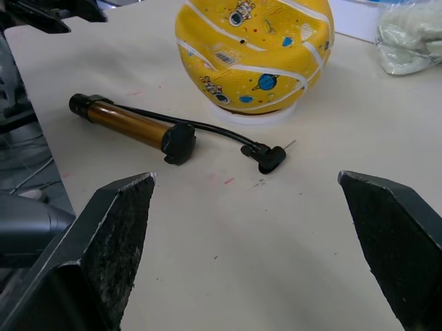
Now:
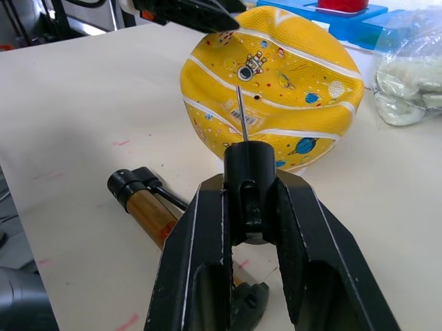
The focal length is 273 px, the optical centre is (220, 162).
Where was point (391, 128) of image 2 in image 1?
[391, 78]
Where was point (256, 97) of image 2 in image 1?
[242, 41]
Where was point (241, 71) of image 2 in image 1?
[232, 17]
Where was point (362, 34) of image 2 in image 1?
out of view
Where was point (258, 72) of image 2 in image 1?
[247, 17]
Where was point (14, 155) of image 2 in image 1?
[46, 103]
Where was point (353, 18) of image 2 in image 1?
out of view
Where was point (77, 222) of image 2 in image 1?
[91, 149]
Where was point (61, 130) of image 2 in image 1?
[84, 85]
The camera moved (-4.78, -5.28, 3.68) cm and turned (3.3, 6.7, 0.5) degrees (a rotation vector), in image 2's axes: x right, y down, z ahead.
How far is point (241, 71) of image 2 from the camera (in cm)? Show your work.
Same point in image 1: (232, 17)
Lens distortion: small
With the camera's turn undone = (232, 17) rotated by (-3.3, -6.7, -0.5) degrees = (199, 36)
Shift in x = 199 - 241 = -42 px
Pixels from centre = 199 - 220 = -21 px
Depth = (focal length × move right - pixels from centre × move ahead) / shift = (273 × (-4.78) - (-21) × 3.68) / (-42) = (-1304.94 - (-77.28)) / (-42) = -1227.66 / (-42) = 29.2 cm
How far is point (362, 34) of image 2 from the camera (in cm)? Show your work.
Same point in image 1: out of view, so can't triangulate
Depth by eye ≈ 44.9 cm
